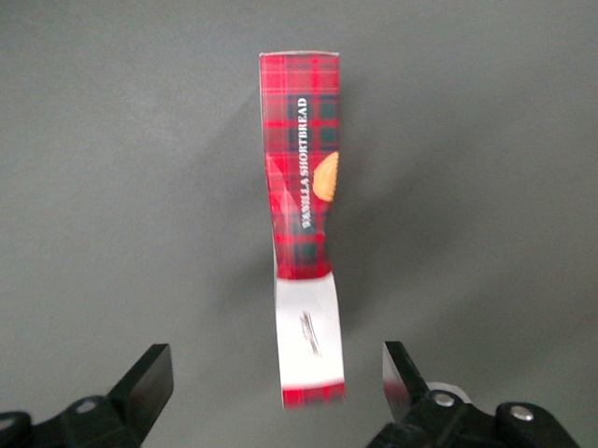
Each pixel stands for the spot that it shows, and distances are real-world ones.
The estimated distance from pixel <454, 175> to pixel <458, 380> is 0.204 metres.
The estimated depth of pixel <454, 175> from the camera is 0.306 metres.
The camera sees pixel <354, 197> at a depth of 0.302 metres.
From pixel <24, 54> to pixel <354, 197> it is 0.261 metres.
Of pixel <449, 79> and pixel <438, 298>, the one in front from the camera's view is pixel <449, 79>.
The camera is separated from pixel <458, 380> by 0.358 metres.
